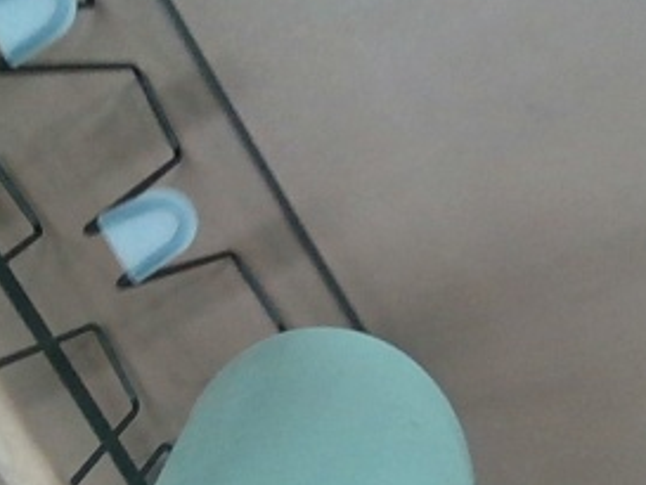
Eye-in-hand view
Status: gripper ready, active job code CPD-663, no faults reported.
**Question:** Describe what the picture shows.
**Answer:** A dark wire rack with light blue pieces attached stands on a brownish-grey surface, with a smooth, rounded pale green object at the bottom.

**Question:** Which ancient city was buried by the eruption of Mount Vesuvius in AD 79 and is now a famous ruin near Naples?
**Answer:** The city was Pompeii.

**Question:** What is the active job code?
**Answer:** CPD-663

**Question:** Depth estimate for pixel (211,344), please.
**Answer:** It's roughly 41.7 centimeters from the lens.

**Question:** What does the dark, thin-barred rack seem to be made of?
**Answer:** It seems to be made of bent metal wire.

